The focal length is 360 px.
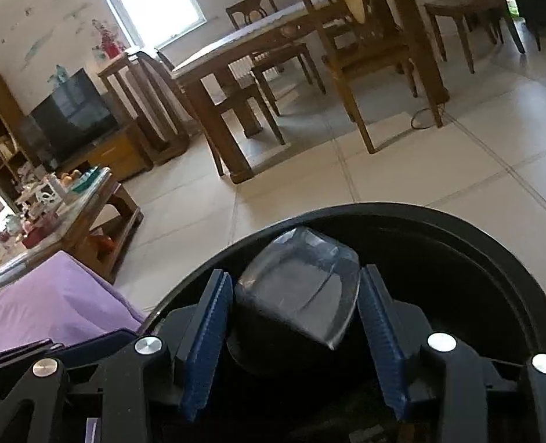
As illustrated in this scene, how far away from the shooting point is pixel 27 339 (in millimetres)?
323

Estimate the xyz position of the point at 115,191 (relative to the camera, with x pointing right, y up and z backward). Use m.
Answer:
(-1.055, 0.186, -2.227)

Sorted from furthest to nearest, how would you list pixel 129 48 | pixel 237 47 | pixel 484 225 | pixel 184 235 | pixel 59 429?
pixel 129 48 → pixel 184 235 → pixel 237 47 → pixel 484 225 → pixel 59 429

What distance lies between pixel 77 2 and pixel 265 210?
2993 millimetres

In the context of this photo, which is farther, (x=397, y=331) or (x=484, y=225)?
(x=484, y=225)

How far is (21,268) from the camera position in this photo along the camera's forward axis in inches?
68.40

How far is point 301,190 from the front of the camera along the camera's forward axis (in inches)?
66.10

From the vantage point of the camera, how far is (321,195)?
5.138 feet

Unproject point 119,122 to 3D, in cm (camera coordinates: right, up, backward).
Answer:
(-147.8, 91.3, -310.4)

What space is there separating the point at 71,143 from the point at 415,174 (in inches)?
132.57

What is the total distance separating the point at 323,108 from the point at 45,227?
1.935 metres

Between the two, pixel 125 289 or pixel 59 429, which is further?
pixel 125 289

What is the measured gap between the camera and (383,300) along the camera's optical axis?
0.095m

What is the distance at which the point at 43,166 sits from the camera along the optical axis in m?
3.417

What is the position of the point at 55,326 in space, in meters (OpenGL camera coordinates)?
(-0.233, -0.116, -0.321)

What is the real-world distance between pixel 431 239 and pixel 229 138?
185.9 cm

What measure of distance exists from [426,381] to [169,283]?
1659 mm

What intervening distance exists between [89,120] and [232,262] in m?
3.528

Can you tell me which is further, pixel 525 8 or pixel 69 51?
pixel 69 51

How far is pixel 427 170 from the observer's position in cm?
133.7

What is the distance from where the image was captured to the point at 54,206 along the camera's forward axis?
1914 millimetres

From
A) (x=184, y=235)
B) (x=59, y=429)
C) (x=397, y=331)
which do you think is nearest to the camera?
(x=59, y=429)

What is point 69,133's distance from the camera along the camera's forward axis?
10.515 ft
